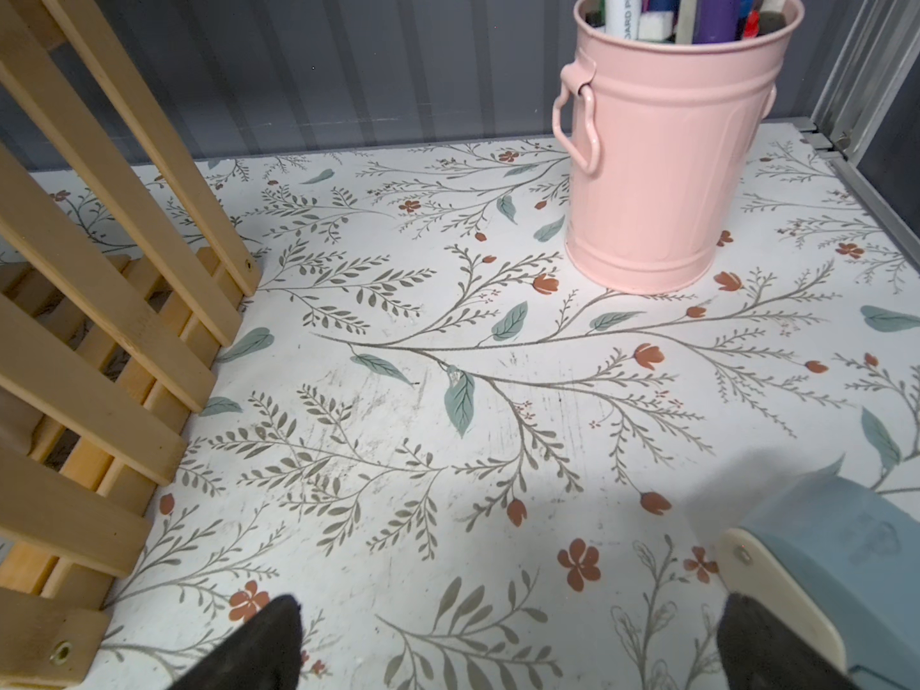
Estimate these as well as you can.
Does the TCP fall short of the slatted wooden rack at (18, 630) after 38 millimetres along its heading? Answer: No.
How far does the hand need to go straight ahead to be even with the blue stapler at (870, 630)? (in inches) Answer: 0.5 inches.
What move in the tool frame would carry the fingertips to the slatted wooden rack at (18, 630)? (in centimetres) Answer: Left 16.2 centimetres, down 4.1 centimetres and forward 2.6 centimetres.
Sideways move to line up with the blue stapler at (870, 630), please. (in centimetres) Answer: Right 9.4 centimetres.
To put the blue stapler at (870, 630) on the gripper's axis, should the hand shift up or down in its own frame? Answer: Down.
